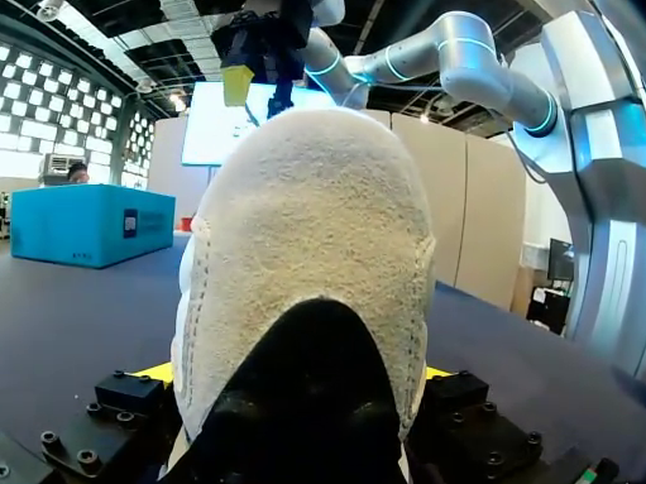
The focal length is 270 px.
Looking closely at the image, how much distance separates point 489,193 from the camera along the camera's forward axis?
2.280 meters

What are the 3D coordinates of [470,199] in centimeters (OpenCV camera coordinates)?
(143.0, -42.7, 227.4)

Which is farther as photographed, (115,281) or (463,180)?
(463,180)

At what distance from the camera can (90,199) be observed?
301 mm

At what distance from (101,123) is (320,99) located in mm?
5577

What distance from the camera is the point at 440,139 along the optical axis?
2.206m

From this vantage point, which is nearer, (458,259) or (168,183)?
(168,183)

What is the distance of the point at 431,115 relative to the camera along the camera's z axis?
476.1 cm

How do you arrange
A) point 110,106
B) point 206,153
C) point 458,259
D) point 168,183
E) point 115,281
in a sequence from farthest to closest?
point 110,106 > point 458,259 > point 168,183 > point 206,153 > point 115,281

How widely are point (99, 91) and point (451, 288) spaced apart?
6.883 meters

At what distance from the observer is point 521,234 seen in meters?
2.333

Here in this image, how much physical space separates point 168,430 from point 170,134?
99.80 inches

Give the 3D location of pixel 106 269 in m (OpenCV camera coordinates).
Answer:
(-0.339, 0.039, 0.319)

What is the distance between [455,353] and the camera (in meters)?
0.199

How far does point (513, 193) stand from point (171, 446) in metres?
3.117

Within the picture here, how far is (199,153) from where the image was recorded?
62.30 inches

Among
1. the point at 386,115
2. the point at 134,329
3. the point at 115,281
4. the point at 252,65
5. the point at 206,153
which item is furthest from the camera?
the point at 386,115

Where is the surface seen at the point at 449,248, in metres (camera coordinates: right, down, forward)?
(1.185, 0.044, 2.304)

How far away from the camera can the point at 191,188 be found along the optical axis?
1952 millimetres

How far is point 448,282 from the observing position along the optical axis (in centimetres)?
233.4

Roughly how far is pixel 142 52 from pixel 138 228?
18.074 ft

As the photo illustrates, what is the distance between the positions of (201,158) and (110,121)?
17.232ft

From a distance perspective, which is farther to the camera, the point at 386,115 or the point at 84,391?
the point at 386,115
